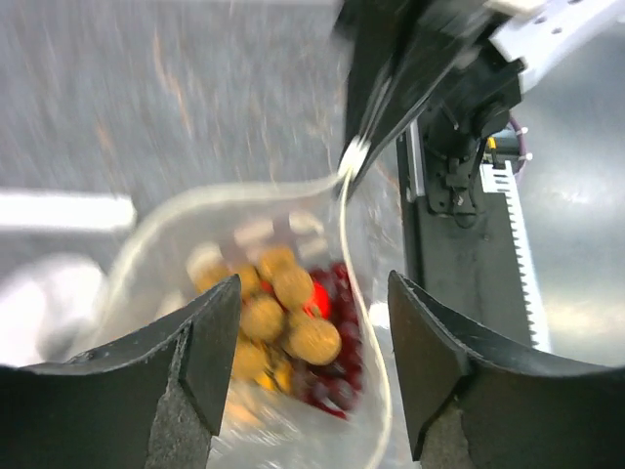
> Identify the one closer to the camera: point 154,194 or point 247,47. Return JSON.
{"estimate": "point 154,194"}
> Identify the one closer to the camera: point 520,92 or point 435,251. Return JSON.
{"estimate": "point 520,92"}
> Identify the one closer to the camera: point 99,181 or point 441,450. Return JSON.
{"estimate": "point 441,450"}
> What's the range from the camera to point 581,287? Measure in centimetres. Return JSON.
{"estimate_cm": 43.5}
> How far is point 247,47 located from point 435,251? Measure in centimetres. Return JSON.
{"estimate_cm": 38.4}
